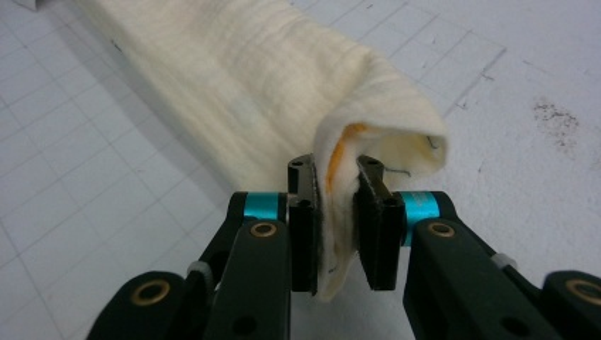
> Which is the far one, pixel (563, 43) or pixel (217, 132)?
Pixel (563, 43)
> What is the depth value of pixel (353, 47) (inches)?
Around 5.0 in
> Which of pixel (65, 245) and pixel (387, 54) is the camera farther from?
Pixel (387, 54)
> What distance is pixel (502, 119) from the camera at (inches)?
Around 5.2 in
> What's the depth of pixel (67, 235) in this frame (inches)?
Around 4.5 in
